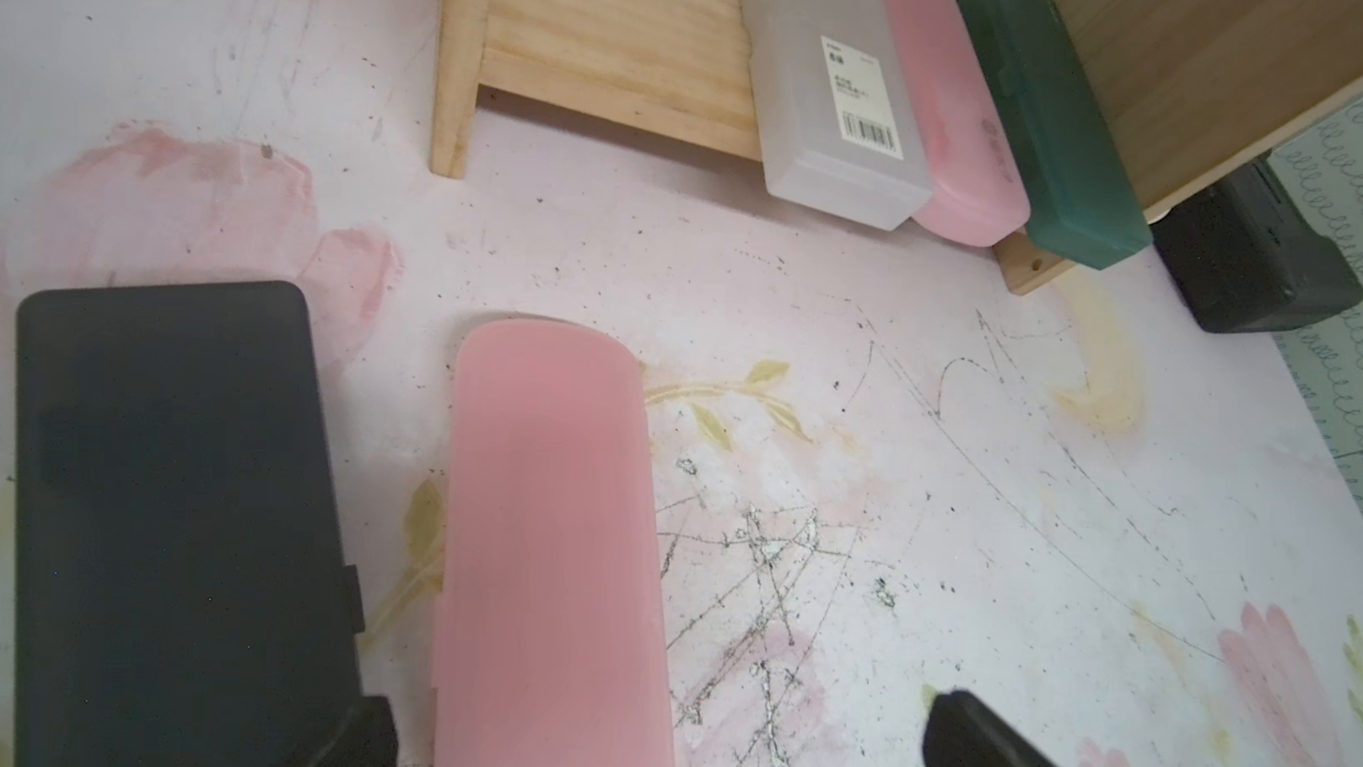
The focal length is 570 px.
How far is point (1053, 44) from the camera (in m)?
0.358
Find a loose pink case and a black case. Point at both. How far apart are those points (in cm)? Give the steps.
Loose pink case: pixel (553, 570), depth ≈ 19.3 cm
Black case: pixel (169, 526), depth ≈ 15.0 cm
Difference across the image ≈ 9.6 cm
Depth difference = 19.3 − 15.0 = 4.3 cm
Distance = √(difference across the image² + depth difference²) = √(9.6² + 4.3²) = 10.5 cm
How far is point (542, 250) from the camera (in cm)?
26.0
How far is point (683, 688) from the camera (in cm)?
21.3
